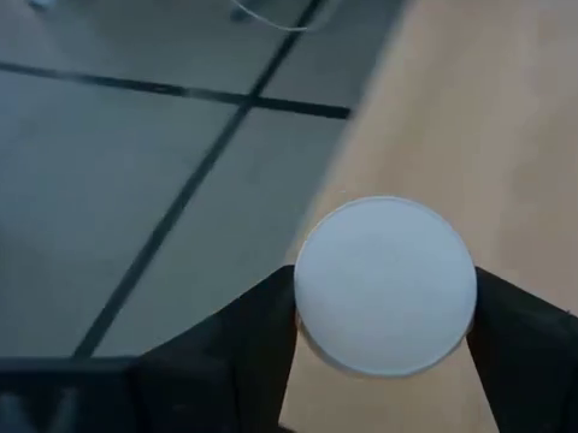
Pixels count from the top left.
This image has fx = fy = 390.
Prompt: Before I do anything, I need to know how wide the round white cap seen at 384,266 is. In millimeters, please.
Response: 43 mm

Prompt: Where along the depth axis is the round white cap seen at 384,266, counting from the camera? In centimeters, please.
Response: 9.3 cm

